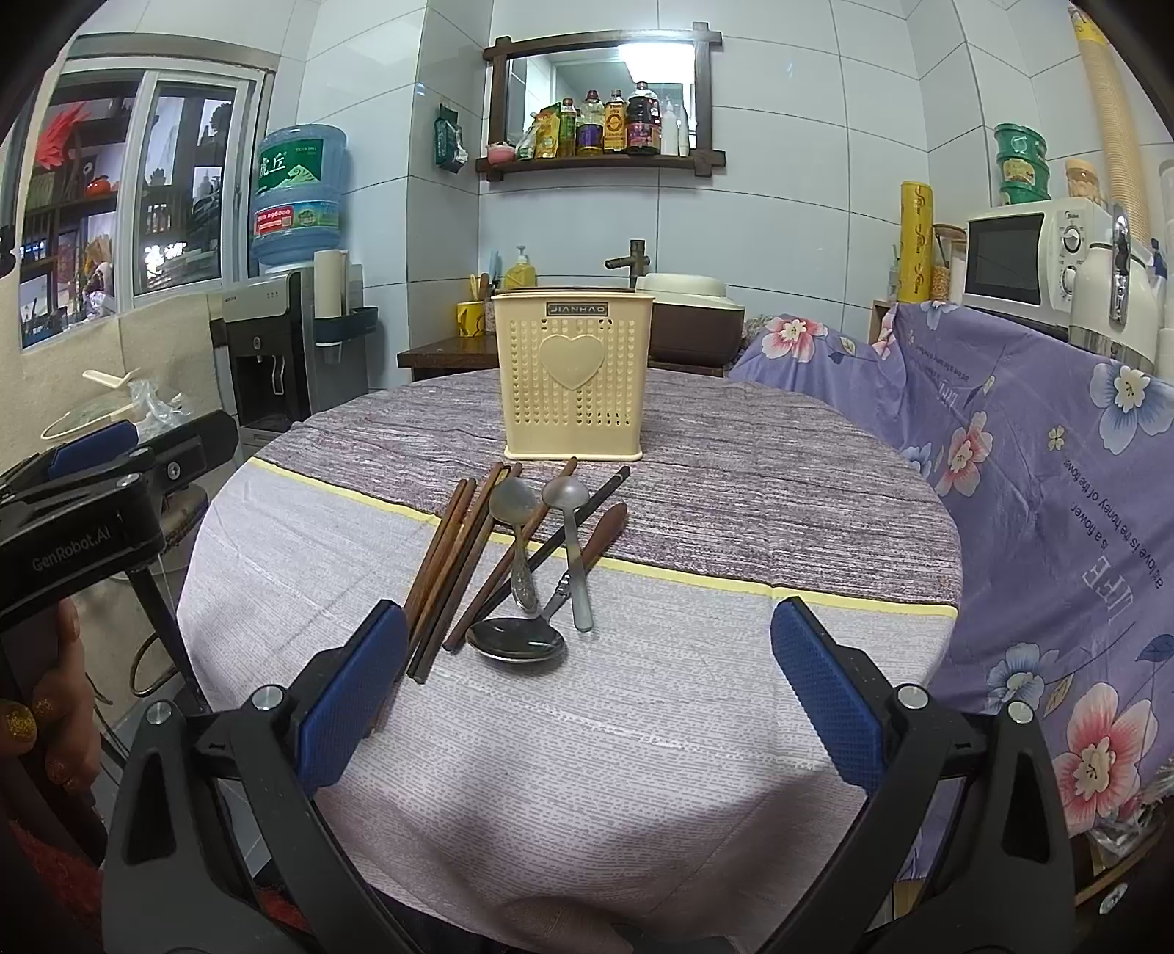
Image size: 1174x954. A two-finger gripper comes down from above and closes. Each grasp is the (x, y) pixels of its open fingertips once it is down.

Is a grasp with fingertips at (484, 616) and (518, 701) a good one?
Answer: Yes

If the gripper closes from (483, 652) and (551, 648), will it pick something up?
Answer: No

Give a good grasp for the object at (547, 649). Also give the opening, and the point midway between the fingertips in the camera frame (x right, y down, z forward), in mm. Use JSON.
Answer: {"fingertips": [[448, 656], [586, 641]], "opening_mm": 68, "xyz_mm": [-35, 86, 206]}

